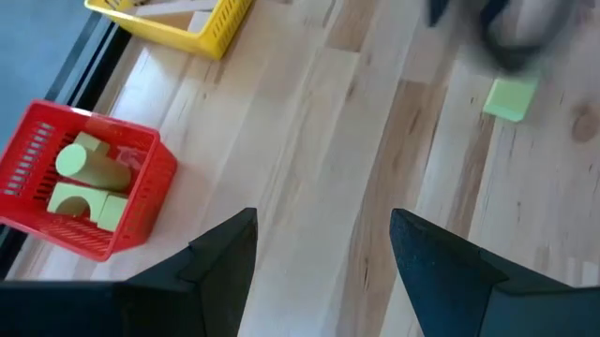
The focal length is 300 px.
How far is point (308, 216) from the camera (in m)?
0.272
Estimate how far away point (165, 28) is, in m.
0.288
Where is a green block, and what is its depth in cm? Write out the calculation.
Location: (512, 98)
Opposite edges: (501, 118), (516, 79)
Size in the image = √((516 − 501)² + (118 − 79)²) = 42 px
Real size ≈ 3.4 cm
Depth = focal length × real size / size in the image = 300 × 3.4 / 42 = 24.3 cm
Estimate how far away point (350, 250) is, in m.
0.259
